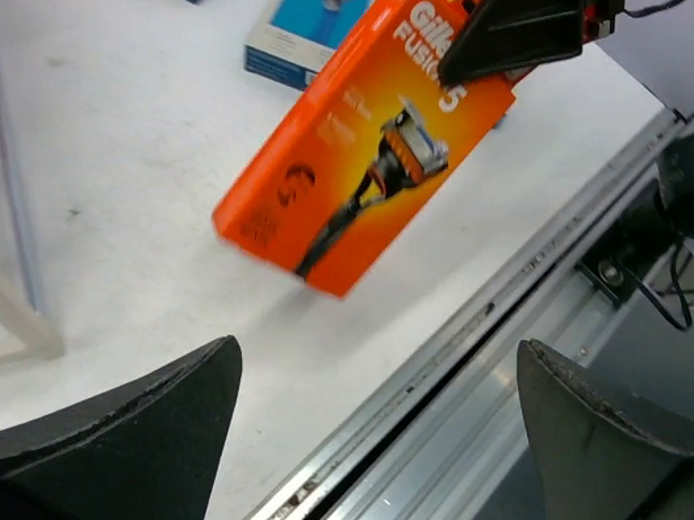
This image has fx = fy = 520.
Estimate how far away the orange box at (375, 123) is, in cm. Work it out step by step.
True size: about 9.8 cm
Edges: (315, 77), (445, 178)
Size in pixels = sqrt((445 - 315)^2 + (178 - 77)^2) = 165 px
Distance = focal length * true size / size in pixels = 520 * 9.8 / 165 = 30.9 cm
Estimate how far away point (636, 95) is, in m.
0.73
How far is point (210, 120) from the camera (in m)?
0.51
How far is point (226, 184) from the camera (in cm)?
49.0
